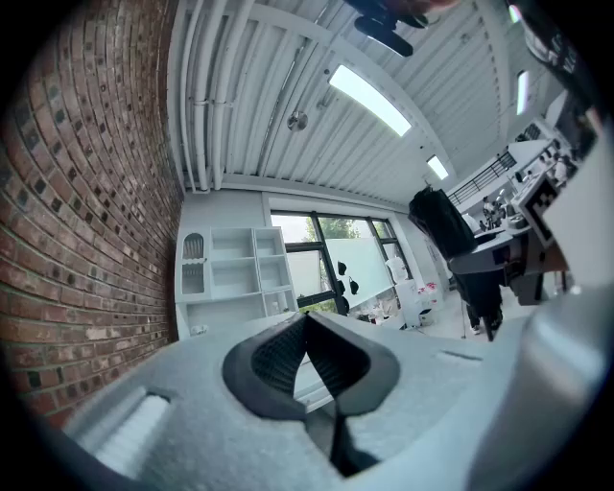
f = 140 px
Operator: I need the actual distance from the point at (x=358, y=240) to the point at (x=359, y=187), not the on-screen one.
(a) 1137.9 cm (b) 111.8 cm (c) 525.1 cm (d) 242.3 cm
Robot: (b) 111.8 cm
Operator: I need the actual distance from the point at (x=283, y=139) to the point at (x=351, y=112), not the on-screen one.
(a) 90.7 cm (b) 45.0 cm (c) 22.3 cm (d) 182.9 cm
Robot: (a) 90.7 cm
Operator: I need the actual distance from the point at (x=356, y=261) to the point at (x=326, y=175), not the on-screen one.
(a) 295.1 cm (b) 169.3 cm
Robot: (b) 169.3 cm
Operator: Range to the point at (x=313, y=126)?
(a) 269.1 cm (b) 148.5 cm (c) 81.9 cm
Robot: (b) 148.5 cm
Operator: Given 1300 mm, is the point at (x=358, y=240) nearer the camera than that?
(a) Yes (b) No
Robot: (b) No
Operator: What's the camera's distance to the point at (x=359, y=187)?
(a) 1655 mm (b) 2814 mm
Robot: (b) 2814 mm
